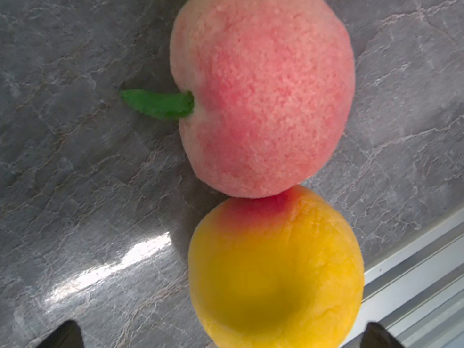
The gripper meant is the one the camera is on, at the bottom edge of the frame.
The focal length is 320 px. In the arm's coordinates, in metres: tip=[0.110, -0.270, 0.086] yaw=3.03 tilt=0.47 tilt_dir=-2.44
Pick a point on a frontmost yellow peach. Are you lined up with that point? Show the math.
Frontmost yellow peach: at (275, 281)
Where the gripper would land: (187, 280)
Gap right in the image ≈ 0.026 m
Gap up in the image ≈ 0.007 m
Image right, in the arm's axes = (cos(yaw), sin(yaw)) = (cos(3.03), sin(3.03)) = (-0.994, 0.111)
Image up, in the arm's axes = (-sin(yaw), cos(yaw)) = (-0.111, -0.994)
Move = gap right × image right + gap up × image up = 0.026 × (-0.994, 0.111) + 0.007 × (-0.111, -0.994) = (-0.027, -0.004) m
Goal = tip + move = (0.110, -0.270) + (-0.027, -0.004) = (0.083, -0.274) m
Length of the move = √((-0.027)² + (-0.004)²) = 0.027 m
Lined up (within 0.02 m)? 0.027 ≥ 0.02, so no
